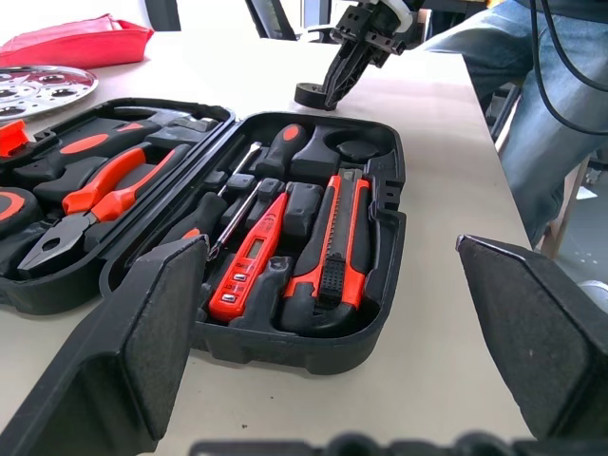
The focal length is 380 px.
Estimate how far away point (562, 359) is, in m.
0.063
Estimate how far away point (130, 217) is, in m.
0.214
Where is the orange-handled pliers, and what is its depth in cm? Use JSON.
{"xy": [96, 203], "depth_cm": 23.0}
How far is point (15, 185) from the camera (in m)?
0.257
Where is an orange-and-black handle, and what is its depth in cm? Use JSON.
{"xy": [324, 292], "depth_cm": 18.0}
